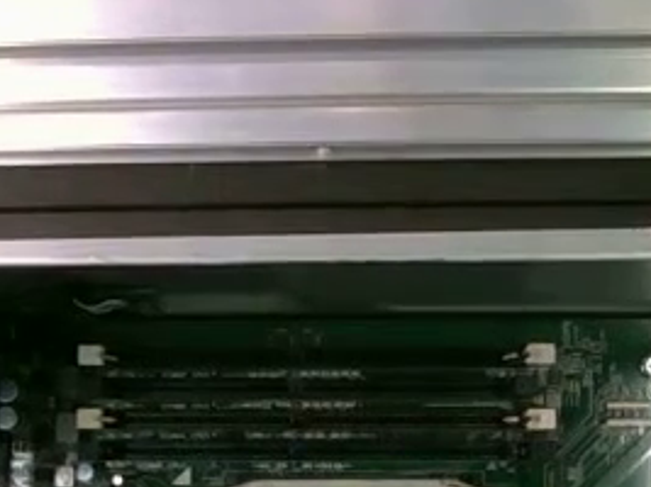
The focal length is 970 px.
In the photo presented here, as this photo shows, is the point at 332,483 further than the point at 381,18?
No

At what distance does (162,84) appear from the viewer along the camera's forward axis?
1.207 ft

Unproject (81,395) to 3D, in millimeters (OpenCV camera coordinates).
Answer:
(-77, 48, 302)

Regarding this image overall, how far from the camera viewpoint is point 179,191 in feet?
0.58

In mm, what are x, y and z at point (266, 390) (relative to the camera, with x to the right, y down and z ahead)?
(-19, 49, 317)

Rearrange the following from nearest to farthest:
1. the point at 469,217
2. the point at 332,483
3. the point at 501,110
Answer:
the point at 469,217 < the point at 332,483 < the point at 501,110

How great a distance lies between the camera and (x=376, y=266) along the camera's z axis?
0.588 feet

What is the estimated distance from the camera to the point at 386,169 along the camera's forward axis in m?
0.18

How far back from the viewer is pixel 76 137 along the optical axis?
36.4 cm

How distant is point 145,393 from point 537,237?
18.1 centimetres

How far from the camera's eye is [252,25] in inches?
14.63

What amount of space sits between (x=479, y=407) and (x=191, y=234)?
0.540 ft

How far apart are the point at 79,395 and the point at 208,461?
47 mm

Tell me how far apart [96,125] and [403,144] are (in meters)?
0.11

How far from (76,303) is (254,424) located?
0.07 meters

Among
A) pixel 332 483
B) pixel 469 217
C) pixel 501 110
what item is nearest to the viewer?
pixel 469 217

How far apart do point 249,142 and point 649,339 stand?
157mm

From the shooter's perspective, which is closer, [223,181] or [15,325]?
[223,181]

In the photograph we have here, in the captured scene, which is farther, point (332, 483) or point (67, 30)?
point (67, 30)

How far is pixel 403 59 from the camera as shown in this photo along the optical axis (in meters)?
0.37

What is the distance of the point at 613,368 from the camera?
1.037 ft

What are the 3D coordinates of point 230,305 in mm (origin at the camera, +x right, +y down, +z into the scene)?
(-31, 20, 314)

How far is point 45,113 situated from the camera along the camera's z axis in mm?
367
